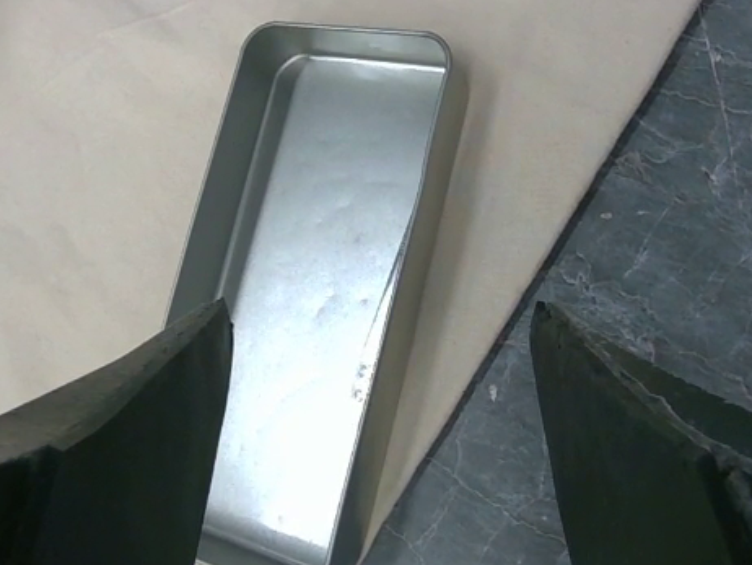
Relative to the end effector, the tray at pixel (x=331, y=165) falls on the left.
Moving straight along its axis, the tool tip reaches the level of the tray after 12.2 centimeters.
